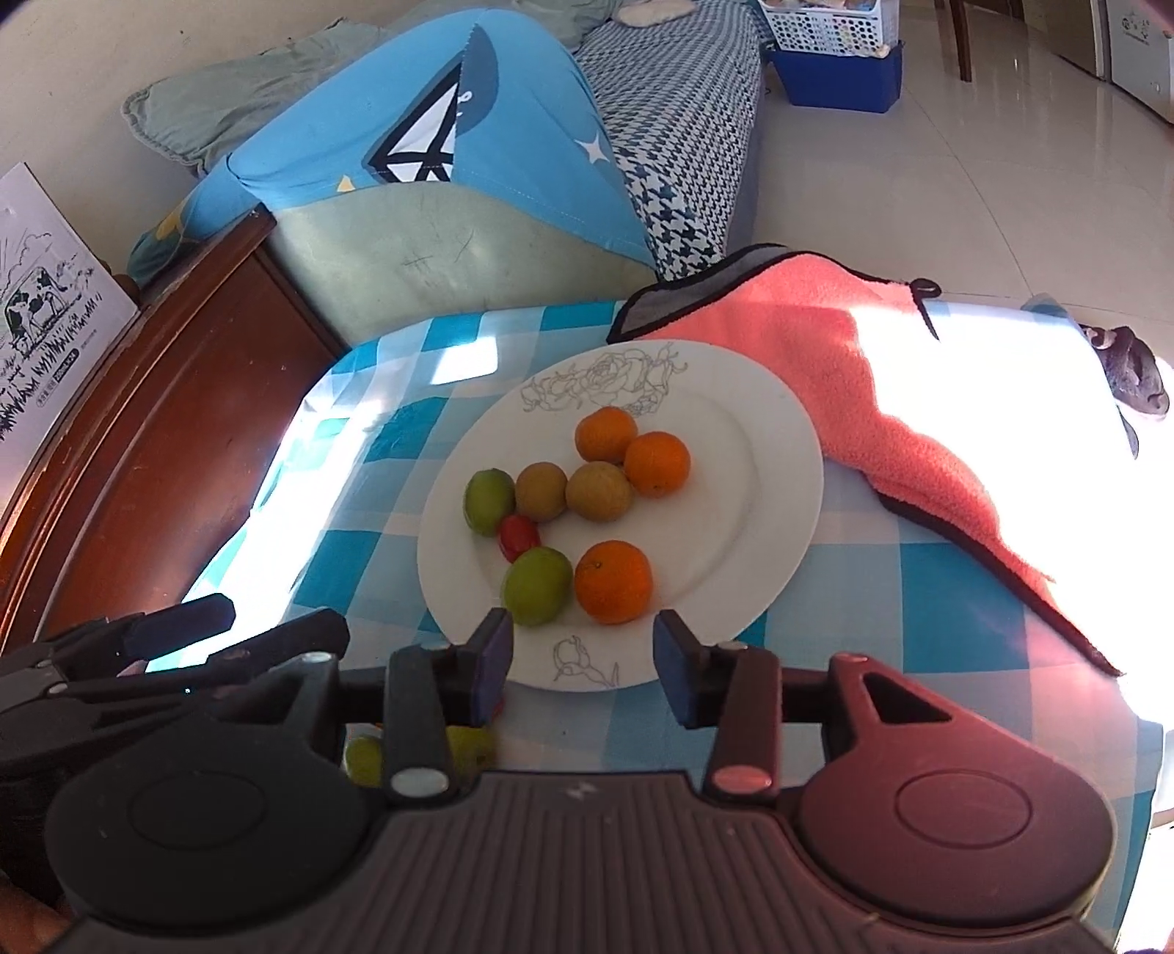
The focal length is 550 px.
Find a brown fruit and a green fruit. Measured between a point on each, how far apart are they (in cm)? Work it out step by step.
Brown fruit: pixel (601, 494), depth ≈ 24.5 cm
Green fruit: pixel (536, 588), depth ≈ 22.5 cm
Offset in the image plane ≈ 4.8 cm
Depth offset = 24.5 − 22.5 = 2.0 cm
Total distance = √(offset in the image plane² + depth offset²) = √(4.8² + 2.0²) = 5.2 cm
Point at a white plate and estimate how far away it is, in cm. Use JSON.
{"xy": [723, 544], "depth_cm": 22.5}
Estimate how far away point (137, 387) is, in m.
0.297
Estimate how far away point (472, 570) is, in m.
0.263
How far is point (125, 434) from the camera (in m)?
0.297
